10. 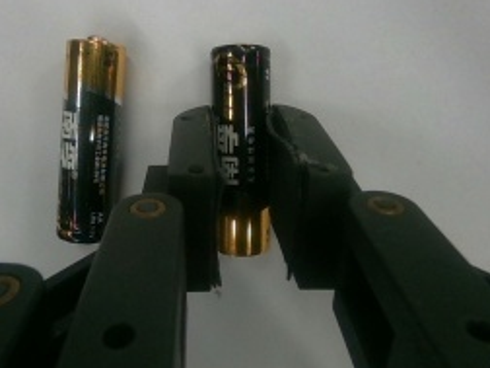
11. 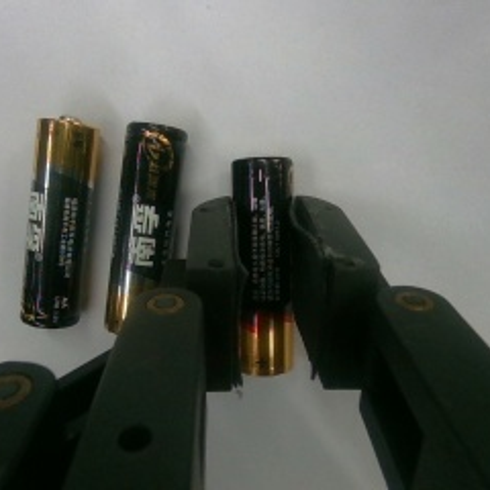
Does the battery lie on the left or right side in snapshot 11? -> Left
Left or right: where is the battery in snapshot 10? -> Left
